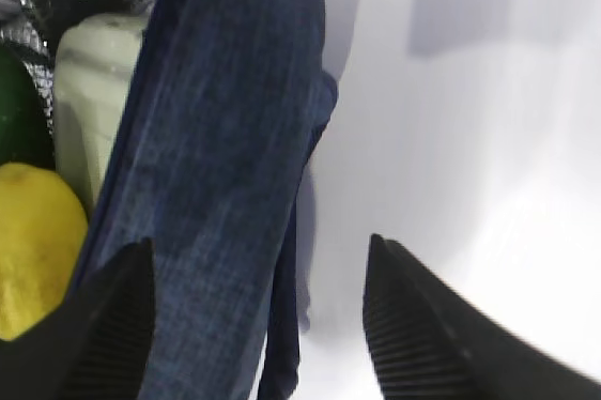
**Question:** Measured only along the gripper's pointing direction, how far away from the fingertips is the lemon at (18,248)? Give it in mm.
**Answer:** 59 millimetres

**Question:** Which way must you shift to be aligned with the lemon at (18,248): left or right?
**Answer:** left

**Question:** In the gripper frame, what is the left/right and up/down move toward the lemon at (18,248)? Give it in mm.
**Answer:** left 82 millimetres, down 30 millimetres

